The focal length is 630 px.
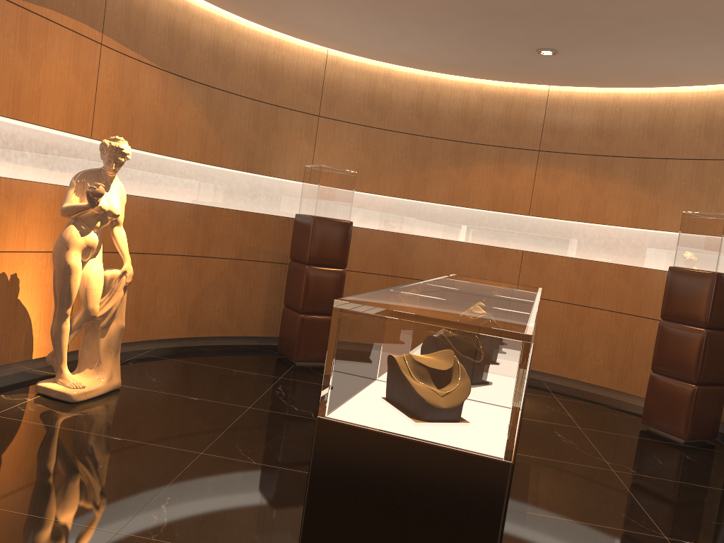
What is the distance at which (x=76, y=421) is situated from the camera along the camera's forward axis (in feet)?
12.9

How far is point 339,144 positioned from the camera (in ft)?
23.2

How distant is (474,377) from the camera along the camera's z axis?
1825mm

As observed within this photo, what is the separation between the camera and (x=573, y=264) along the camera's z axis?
7016 mm

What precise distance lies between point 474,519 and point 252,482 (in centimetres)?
188

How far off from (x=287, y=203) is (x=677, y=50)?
399cm

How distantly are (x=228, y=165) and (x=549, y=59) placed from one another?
3326mm

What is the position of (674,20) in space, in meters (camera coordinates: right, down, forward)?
(2.33, -1.88, 4.68)

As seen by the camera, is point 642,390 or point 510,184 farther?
point 510,184

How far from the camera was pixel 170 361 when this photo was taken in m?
5.71

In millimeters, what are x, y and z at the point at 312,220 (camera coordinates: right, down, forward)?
(-488, -502, 6136)

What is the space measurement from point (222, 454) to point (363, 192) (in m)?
4.12

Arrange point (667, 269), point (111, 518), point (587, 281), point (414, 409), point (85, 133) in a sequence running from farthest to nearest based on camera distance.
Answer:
1. point (587, 281)
2. point (667, 269)
3. point (85, 133)
4. point (111, 518)
5. point (414, 409)

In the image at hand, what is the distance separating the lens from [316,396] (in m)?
5.26

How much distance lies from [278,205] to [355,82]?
165 cm

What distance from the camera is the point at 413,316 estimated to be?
1.87 m

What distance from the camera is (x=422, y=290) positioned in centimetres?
272

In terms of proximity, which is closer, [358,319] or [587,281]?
[358,319]

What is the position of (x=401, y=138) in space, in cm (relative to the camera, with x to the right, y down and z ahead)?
(46, -153, 726)

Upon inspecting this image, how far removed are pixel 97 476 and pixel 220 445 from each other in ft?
2.68

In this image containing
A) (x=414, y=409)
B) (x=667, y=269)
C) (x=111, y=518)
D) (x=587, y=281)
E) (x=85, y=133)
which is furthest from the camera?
(x=587, y=281)

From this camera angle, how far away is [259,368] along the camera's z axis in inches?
234

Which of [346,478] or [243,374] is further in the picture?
[243,374]
